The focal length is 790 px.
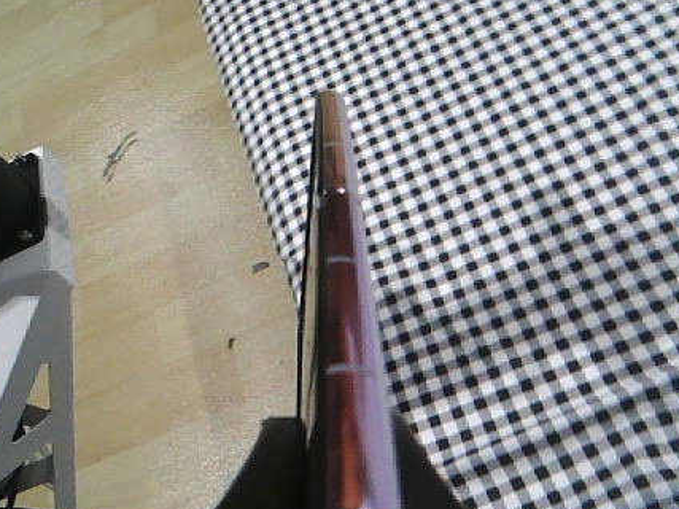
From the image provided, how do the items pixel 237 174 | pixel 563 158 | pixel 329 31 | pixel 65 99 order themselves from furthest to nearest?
1. pixel 65 99
2. pixel 237 174
3. pixel 329 31
4. pixel 563 158

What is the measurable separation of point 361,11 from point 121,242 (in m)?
0.852

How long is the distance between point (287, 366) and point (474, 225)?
2.243ft

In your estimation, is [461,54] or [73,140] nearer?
[461,54]

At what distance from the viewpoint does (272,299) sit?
1.417 m

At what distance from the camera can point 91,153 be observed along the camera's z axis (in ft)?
5.720

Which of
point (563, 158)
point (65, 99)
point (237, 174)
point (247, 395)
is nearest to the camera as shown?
point (563, 158)

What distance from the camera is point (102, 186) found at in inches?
66.09

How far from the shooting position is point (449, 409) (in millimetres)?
649

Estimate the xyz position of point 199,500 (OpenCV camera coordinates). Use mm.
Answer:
(-223, 395, 1257)

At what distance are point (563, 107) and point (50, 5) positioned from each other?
1.713 meters

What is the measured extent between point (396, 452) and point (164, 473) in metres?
1.278

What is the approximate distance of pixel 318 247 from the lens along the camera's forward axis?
0.120 meters

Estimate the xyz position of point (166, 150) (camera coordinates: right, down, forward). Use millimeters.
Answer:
(-366, -221, 1687)

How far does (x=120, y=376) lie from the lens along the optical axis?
55.93 inches

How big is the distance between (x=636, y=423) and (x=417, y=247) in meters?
0.338

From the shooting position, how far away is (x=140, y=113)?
5.804 feet

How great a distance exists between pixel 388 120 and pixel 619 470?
0.419m

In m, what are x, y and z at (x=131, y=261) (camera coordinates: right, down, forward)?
(-0.407, 0.015, 1.552)

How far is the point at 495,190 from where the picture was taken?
2.404 ft

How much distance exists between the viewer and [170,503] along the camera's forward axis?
4.131 ft

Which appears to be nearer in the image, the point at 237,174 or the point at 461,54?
the point at 461,54
